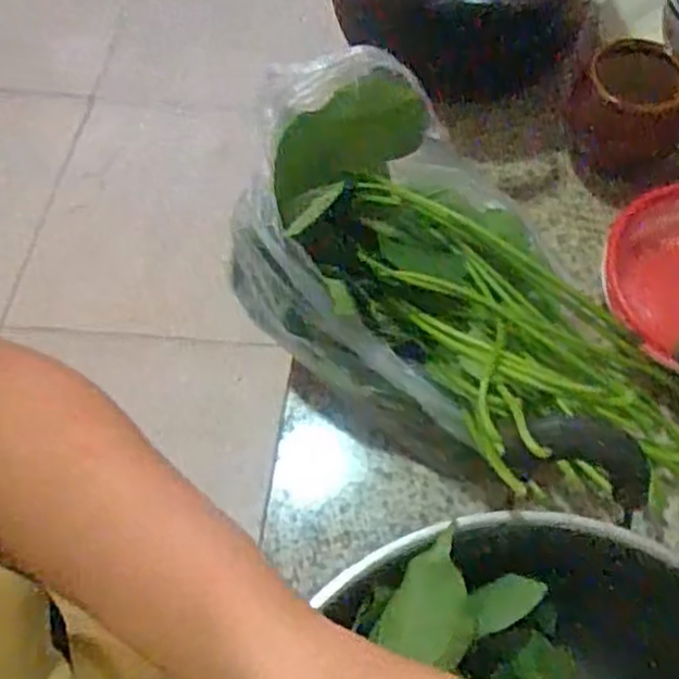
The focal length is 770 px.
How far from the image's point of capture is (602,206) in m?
0.679

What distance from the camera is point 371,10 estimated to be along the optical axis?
71.0cm

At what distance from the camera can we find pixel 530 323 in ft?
1.908

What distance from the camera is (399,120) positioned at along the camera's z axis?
590 millimetres

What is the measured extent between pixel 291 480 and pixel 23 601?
27.3 centimetres

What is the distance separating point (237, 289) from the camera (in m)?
0.609

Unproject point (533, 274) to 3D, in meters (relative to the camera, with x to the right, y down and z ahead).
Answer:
(0.157, -0.052, 0.590)

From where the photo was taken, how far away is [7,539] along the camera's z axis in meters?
0.325

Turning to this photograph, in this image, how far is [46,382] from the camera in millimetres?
345

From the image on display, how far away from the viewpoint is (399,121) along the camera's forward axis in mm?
591

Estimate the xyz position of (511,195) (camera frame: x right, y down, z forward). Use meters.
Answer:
(0.165, -0.136, 0.701)

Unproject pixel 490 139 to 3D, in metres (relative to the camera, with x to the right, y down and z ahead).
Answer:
(0.158, -0.204, 0.761)

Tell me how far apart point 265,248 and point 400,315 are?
0.107 meters

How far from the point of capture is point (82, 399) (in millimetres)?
343
